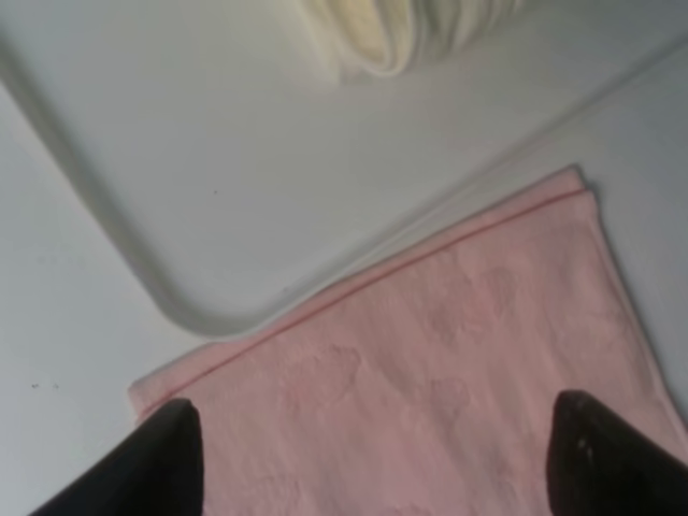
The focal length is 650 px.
Question: What distance separates the spot at x=411, y=292 from the camera?
Answer: approximately 0.316 m

Question: is the camera less than 0.6 m away from the spot at x=627, y=300
Answer: yes

Question: Depth to the pink towel at x=452, y=356, please.
Answer: approximately 0.321 m

Question: camera to the spot at x=400, y=71 distance pls
Answer: approximately 0.310 m

